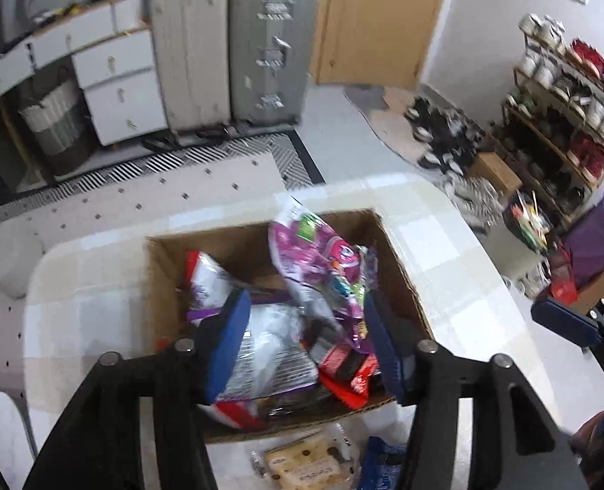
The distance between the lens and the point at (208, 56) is 864 millimetres.
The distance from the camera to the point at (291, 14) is 797 millimetres.
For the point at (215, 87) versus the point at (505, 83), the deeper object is the point at (505, 83).
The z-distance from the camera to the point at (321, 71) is 1865 millimetres.
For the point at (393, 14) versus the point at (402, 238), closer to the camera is the point at (402, 238).
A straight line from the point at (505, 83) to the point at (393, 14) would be 1136 millimetres long.
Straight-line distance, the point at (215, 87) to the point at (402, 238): 1068 millimetres.
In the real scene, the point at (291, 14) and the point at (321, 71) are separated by 1189 millimetres, point to point.
